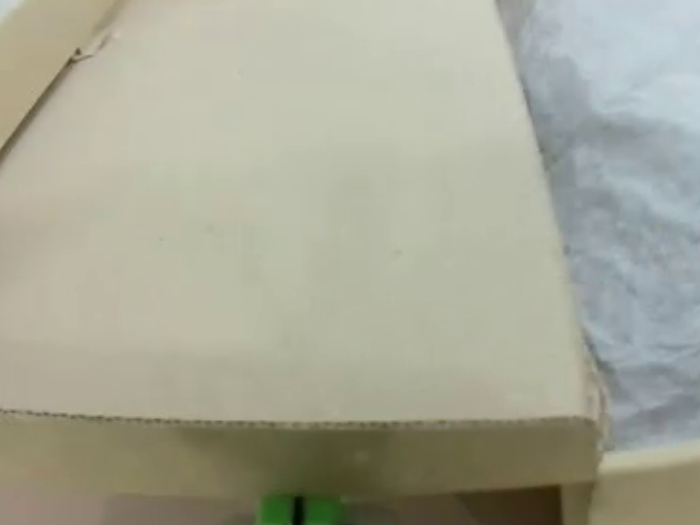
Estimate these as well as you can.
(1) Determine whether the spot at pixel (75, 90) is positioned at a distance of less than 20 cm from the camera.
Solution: No.
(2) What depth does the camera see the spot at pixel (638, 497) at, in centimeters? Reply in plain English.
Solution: Along the camera's viewing axis, the spot at pixel (638, 497) is 13.8 cm out.
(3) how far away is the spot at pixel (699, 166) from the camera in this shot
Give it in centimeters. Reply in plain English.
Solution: The distance between the lens and the spot at pixel (699, 166) is 23.1 cm.
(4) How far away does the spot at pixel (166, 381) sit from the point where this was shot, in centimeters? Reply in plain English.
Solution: From the lens, the spot at pixel (166, 381) is about 14.9 cm away.
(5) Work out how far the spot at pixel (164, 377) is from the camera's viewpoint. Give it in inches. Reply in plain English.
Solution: The depth of the spot at pixel (164, 377) is 5.9 in.
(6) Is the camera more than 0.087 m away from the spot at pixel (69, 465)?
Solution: Yes.
